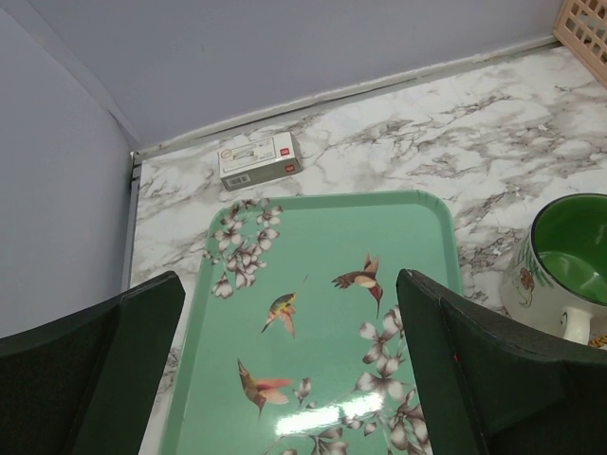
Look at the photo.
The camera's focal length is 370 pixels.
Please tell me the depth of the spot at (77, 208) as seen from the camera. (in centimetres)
48
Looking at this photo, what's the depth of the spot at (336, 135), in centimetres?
56
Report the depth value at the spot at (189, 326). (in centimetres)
44
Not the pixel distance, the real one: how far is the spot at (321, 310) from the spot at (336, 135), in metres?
0.27
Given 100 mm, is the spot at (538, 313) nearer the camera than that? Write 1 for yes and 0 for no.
0
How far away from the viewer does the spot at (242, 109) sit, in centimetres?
62
